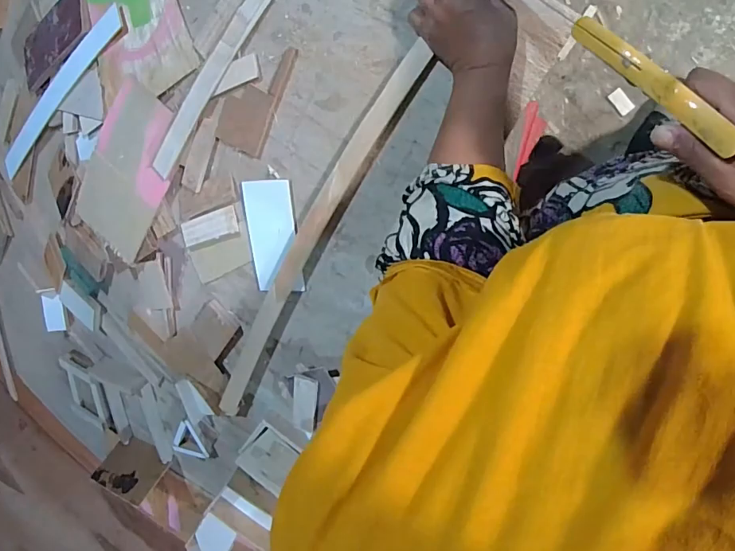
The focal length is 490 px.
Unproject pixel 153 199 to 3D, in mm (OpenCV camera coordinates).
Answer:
(-301, -91, 622)

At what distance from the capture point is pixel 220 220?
609 mm

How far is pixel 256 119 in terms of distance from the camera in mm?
554

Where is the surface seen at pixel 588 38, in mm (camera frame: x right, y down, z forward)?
(136, -156, 269)

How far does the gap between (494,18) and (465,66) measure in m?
0.054

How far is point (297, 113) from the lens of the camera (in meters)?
0.543

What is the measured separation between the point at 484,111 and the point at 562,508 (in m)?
0.341

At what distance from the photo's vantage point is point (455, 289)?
12.69 inches

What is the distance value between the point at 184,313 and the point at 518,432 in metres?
0.609

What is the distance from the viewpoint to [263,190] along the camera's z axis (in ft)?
1.911

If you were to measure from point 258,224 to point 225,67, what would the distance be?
19.2 cm

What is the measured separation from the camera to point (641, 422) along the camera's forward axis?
0.541ft

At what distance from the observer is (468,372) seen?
221 mm

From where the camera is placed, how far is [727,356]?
0.162 meters

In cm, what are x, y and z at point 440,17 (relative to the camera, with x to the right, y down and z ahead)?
(5.6, -24.2, 41.6)

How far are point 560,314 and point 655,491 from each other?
0.321 ft

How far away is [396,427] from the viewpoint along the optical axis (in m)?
0.214
